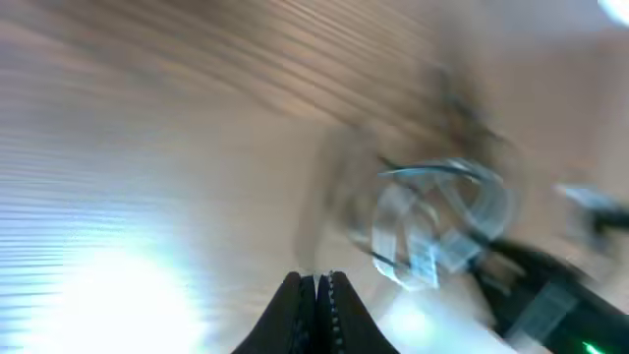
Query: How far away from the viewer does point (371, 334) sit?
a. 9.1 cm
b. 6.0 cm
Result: b. 6.0 cm
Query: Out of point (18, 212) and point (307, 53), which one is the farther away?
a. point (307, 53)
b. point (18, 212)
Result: a. point (307, 53)
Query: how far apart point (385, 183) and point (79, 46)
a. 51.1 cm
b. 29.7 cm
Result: b. 29.7 cm
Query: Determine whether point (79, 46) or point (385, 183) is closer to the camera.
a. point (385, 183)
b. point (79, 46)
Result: b. point (79, 46)
